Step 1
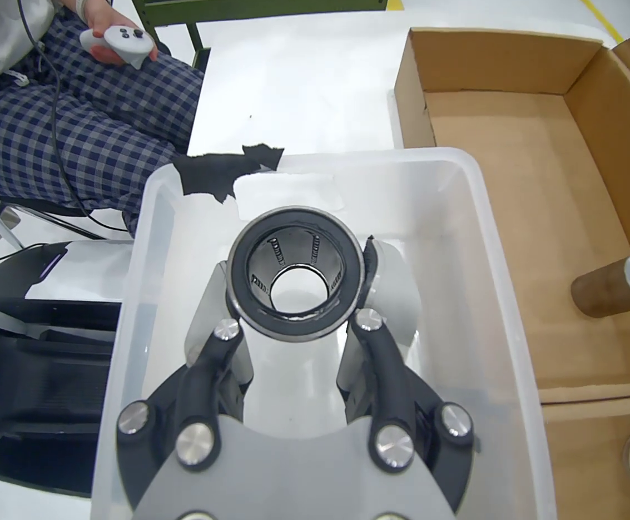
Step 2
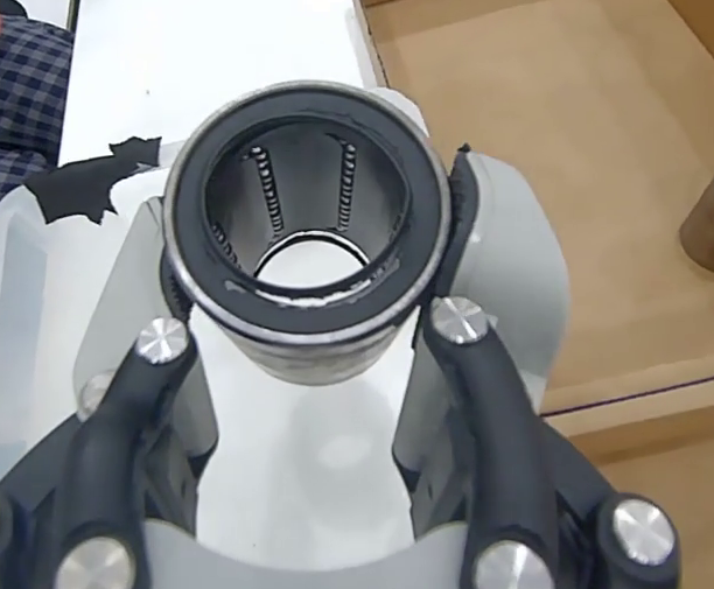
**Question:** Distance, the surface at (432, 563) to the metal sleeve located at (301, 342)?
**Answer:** 4.4 cm

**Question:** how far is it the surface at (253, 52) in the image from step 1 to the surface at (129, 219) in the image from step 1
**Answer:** 34.4 cm

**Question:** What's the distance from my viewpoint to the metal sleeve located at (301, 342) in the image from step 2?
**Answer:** 10.1 cm

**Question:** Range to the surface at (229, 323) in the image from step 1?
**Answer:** 8.9 cm

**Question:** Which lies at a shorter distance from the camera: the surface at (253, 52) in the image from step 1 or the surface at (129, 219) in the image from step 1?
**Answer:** the surface at (253, 52) in the image from step 1

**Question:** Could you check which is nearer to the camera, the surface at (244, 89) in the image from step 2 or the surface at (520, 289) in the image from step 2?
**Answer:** the surface at (520, 289) in the image from step 2

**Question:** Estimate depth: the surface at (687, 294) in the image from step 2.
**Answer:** 28.1 cm

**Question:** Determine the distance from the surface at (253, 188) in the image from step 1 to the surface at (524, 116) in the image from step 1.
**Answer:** 32.1 cm

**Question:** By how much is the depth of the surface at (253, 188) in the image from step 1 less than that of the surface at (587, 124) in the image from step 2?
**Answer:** 15.1 cm

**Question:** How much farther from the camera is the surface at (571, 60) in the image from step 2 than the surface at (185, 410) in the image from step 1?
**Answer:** 28.2 cm

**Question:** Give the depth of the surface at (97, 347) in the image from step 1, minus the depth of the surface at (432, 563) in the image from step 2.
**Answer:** 44.1 cm

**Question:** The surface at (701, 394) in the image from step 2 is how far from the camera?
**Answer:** 20.2 cm

